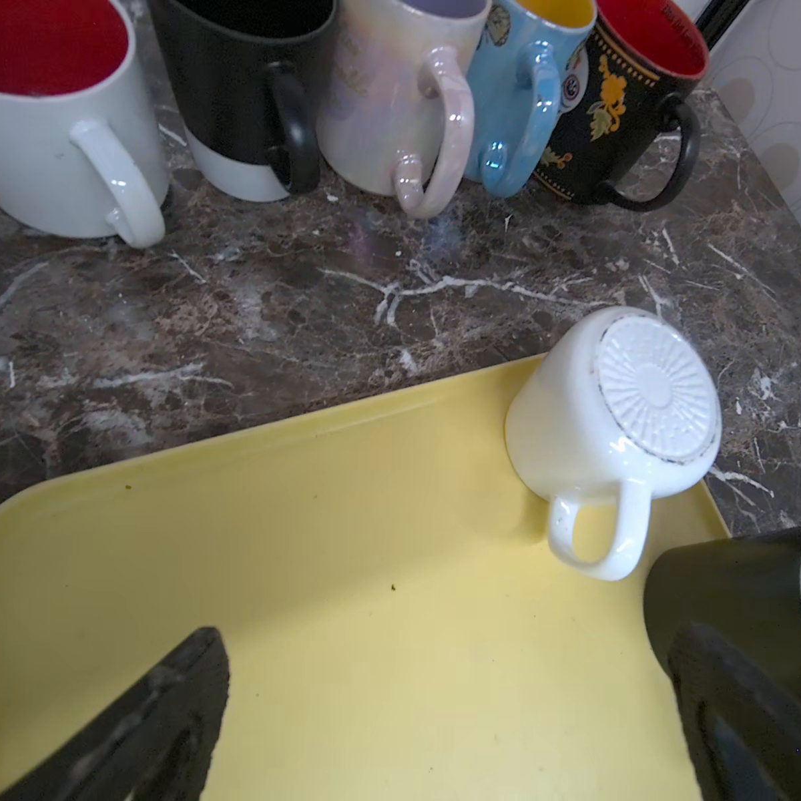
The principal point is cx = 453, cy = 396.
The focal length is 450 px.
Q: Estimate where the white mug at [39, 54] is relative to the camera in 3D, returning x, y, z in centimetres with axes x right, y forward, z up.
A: (-20.3, 22.1, 16.0)
